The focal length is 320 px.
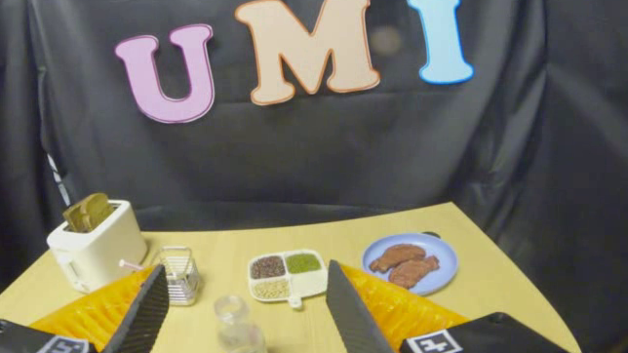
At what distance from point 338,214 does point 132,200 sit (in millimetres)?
649

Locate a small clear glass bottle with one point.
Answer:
(242, 339)

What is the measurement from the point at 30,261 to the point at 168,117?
2.519 feet

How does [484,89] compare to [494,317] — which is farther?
[484,89]

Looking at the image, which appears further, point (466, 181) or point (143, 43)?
point (466, 181)

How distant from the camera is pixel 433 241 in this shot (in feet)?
2.145

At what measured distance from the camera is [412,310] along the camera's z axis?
10.5cm

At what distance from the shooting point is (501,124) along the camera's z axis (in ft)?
2.883

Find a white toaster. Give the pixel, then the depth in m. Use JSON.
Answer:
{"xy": [97, 243], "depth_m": 0.481}

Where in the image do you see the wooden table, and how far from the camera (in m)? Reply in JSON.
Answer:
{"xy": [500, 299], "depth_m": 0.469}

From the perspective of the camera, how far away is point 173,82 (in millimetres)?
766

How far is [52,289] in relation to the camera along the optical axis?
0.504m

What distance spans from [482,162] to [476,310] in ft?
1.959

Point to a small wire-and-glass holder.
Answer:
(178, 273)

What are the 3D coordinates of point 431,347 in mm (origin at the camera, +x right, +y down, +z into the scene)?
(36, 56, 74)

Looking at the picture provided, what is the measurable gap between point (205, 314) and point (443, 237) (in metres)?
0.538

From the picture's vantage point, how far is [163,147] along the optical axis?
84.1 centimetres

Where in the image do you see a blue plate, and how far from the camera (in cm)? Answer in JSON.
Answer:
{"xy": [411, 263], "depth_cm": 60.0}

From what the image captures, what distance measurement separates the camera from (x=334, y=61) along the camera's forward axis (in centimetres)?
78.2

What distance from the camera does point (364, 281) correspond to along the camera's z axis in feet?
0.424

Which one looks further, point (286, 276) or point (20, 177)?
point (20, 177)

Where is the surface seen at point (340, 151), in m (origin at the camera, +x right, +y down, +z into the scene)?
(0.075, -0.077, 0.879)
